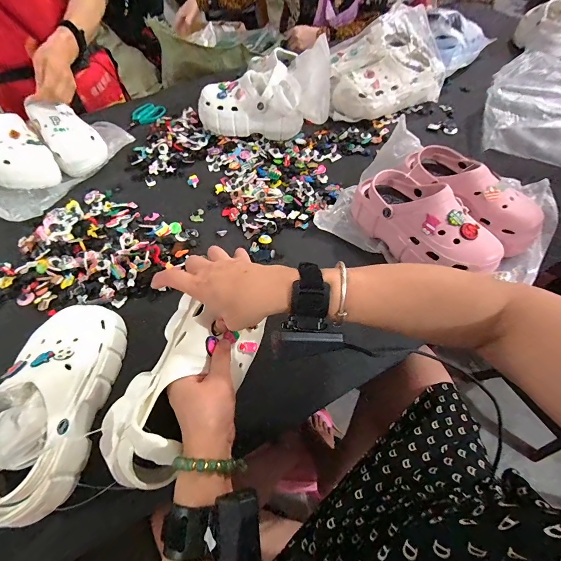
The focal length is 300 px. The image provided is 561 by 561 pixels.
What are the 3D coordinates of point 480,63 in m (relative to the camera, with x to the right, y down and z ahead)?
(0.543, -0.589, 0.825)

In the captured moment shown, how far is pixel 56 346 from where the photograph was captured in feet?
1.277

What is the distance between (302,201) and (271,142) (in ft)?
0.659

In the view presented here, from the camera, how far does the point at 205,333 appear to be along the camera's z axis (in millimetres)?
352

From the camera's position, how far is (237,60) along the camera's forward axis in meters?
1.017

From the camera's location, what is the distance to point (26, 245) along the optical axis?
0.573 meters

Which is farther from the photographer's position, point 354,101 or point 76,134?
point 354,101

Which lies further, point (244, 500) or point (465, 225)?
point (465, 225)

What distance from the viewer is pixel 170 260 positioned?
550 millimetres

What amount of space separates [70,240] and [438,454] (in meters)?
0.754

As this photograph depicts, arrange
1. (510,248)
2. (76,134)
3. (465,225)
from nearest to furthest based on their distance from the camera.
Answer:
1. (465,225)
2. (510,248)
3. (76,134)

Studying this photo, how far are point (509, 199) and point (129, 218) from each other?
2.226 ft

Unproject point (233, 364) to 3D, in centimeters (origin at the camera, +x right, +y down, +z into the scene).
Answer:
(-5.7, 10.1, 36.8)

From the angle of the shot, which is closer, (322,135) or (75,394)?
(75,394)

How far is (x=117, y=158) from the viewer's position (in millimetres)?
739

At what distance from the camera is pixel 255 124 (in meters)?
0.695

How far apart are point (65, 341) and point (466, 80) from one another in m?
1.116

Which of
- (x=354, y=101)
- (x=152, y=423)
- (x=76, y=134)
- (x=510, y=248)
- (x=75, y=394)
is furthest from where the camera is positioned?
(x=354, y=101)

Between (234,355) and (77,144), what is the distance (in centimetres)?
62.4

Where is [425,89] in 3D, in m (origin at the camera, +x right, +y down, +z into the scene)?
(0.366, -0.482, 0.766)

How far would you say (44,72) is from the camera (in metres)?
0.579

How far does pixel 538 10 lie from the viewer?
34.58 inches

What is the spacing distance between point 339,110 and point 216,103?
31.6 cm
